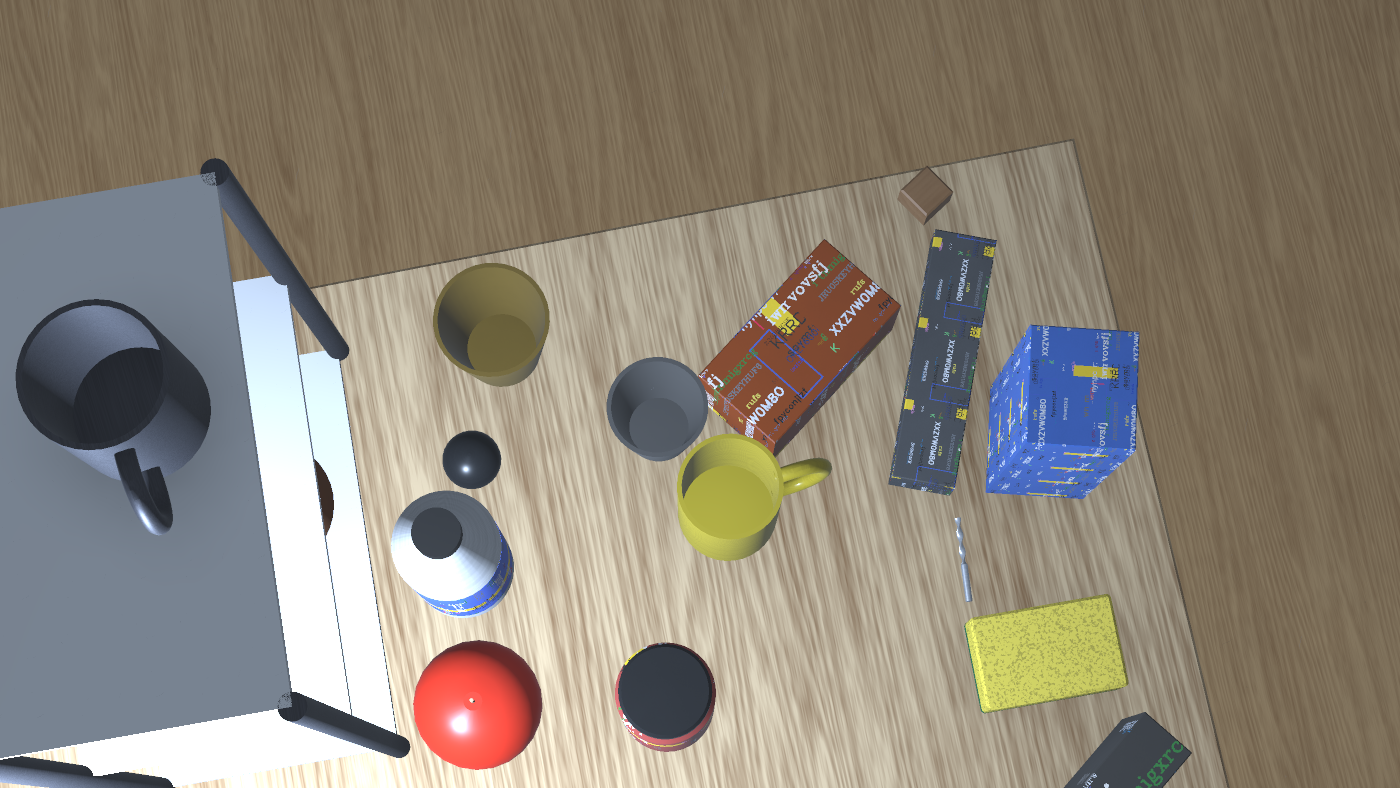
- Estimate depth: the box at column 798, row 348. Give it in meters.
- 1.59 metres.
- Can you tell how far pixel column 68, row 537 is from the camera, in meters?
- 1.20 metres.
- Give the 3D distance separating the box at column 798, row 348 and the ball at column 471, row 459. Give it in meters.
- 0.23 metres.
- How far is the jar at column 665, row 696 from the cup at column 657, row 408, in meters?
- 0.24 metres.
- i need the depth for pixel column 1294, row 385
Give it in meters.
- 2.40 metres.
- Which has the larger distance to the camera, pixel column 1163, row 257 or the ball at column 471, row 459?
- Pixel column 1163, row 257.
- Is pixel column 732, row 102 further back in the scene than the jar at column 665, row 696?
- Yep.
